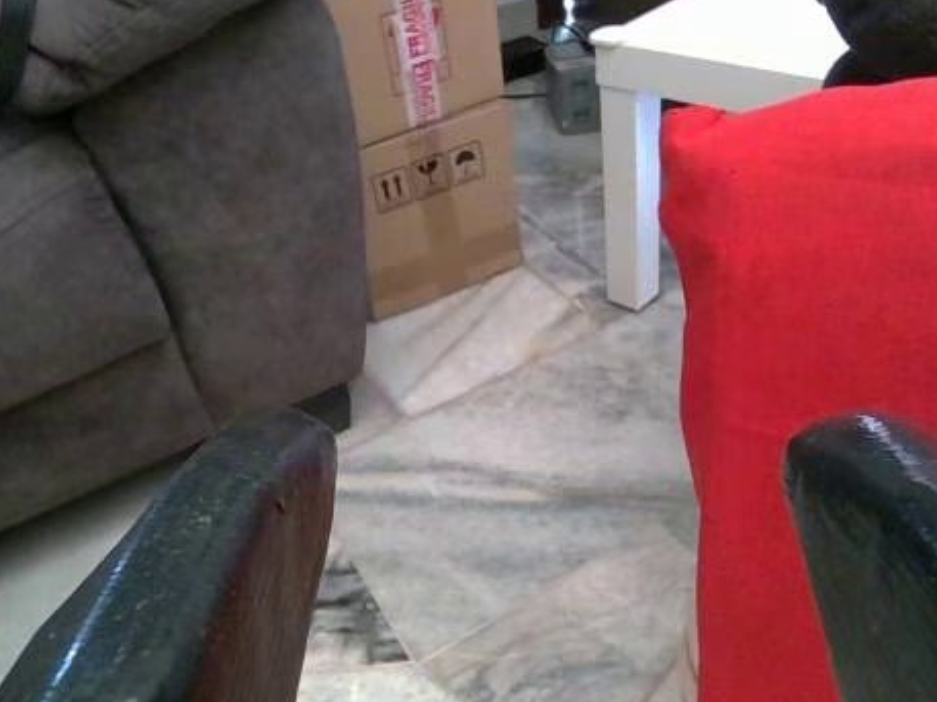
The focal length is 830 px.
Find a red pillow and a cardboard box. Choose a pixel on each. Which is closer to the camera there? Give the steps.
Red pillow: at (921, 252), depth ≈ 26.4 cm
Cardboard box: at (440, 181), depth ≈ 101.1 cm
Depths: 26.4 < 101.1
Answer: red pillow
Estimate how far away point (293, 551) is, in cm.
8.1
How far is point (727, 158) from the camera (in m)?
0.320
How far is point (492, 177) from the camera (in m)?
1.045
